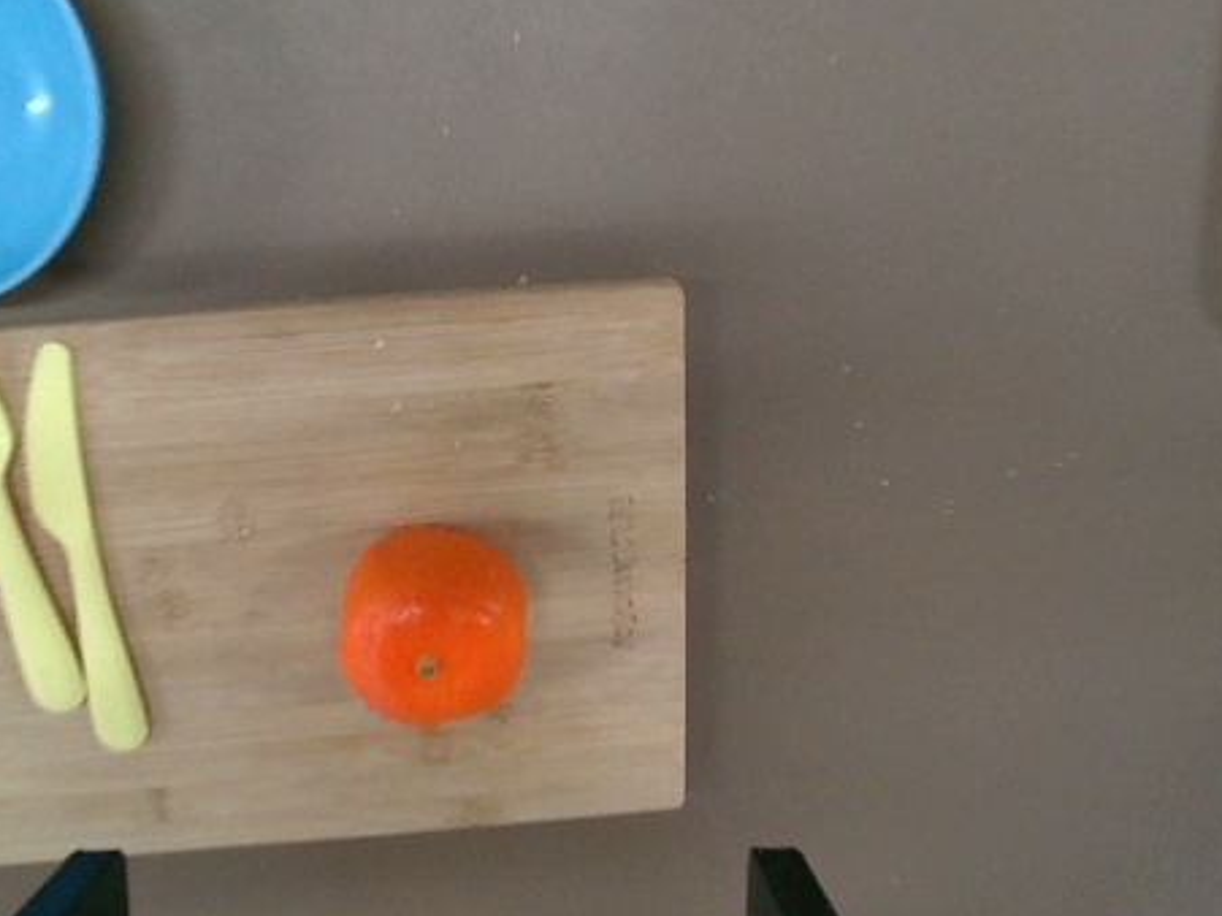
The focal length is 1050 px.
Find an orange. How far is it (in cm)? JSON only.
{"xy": [434, 605], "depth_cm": 37.2}
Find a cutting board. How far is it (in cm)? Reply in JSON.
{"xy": [261, 443], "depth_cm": 40.4}
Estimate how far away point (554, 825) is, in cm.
48.8
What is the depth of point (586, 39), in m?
0.376
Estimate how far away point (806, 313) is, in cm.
41.4
